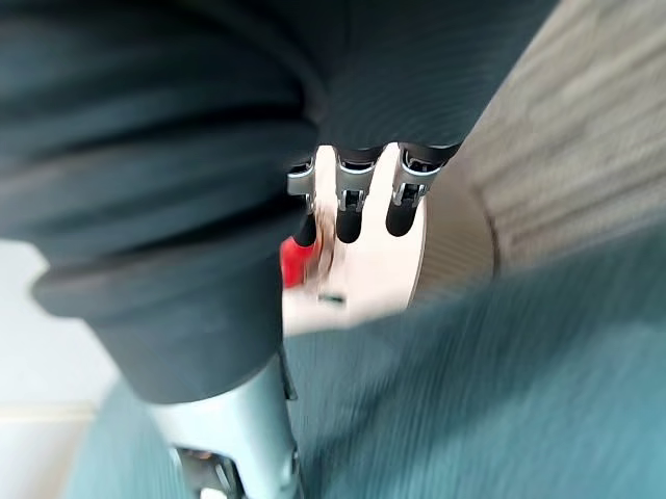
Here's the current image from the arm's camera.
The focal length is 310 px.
Depth estimate for point (256, 305), please. Use centimeters. Return JSON.
=> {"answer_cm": 7.8}
Depth estimate for point (207, 222), please. Use centimeters. Return JSON.
=> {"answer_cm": 6.2}
Depth estimate for point (631, 36), please. Use centimeters. Return JSON.
=> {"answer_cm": 51.2}
Depth estimate for point (303, 126), please. Use centimeters. Return JSON.
=> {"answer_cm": 6.7}
Depth estimate for point (306, 148), please. Use centimeters. Return JSON.
=> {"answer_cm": 7.0}
Depth estimate for point (250, 367), please. Use centimeters. Return JSON.
=> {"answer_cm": 8.5}
